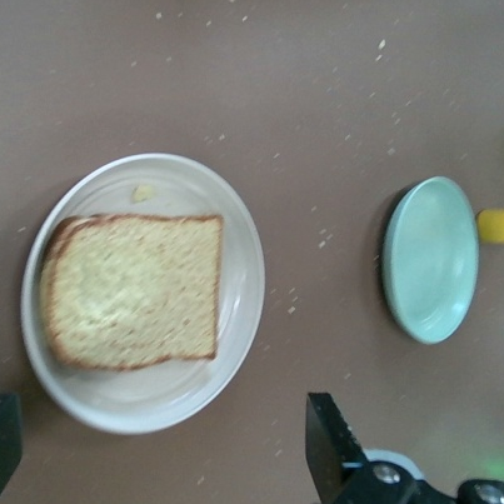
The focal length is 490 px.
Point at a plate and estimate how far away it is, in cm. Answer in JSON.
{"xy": [143, 402], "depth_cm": 36.1}
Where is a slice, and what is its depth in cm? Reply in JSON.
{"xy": [129, 280], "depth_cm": 34.3}
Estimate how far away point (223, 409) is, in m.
0.42
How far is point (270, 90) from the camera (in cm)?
45.3
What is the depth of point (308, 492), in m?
0.48
